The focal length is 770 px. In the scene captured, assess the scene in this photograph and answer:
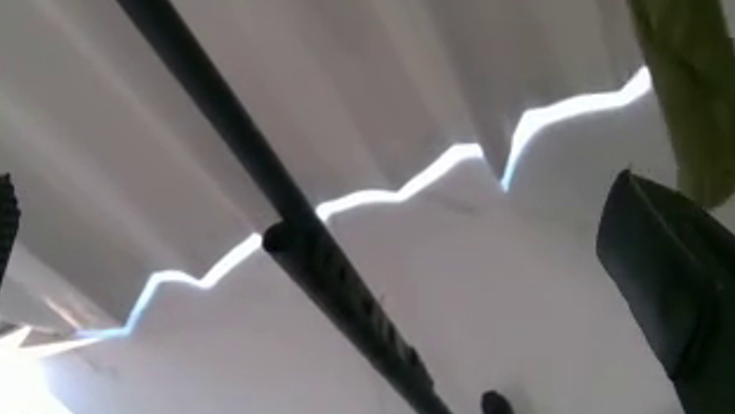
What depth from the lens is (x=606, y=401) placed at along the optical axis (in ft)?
3.62

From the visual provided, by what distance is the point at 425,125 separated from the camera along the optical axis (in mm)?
1356

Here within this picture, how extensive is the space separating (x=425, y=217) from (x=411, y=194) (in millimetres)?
63

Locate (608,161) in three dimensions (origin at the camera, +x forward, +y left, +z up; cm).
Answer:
(132.0, -38.5, 7.4)

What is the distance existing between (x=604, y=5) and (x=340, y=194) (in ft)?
1.75

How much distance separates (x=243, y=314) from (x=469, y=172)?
485 millimetres

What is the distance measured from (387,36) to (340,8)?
0.10 metres

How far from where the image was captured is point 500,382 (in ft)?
3.84

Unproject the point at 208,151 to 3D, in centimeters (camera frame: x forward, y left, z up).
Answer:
(122.4, 26.0, 9.0)

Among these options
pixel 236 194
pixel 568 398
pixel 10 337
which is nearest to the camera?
pixel 568 398

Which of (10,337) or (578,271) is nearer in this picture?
(578,271)

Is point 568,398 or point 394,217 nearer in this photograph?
point 568,398

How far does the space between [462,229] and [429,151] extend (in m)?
0.16

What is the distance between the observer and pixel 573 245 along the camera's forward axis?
125.9 centimetres

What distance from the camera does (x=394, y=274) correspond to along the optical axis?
134.6 centimetres

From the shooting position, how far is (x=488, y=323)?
123.4cm

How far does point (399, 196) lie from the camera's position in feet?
4.70

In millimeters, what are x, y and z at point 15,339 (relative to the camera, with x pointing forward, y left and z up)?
(1570, 766, -291)

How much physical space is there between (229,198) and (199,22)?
33.2cm

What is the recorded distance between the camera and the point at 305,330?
1346mm

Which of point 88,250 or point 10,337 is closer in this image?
point 88,250

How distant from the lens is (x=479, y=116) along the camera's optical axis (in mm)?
1313

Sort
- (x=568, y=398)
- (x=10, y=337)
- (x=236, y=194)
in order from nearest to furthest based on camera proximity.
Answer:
(x=568, y=398), (x=236, y=194), (x=10, y=337)
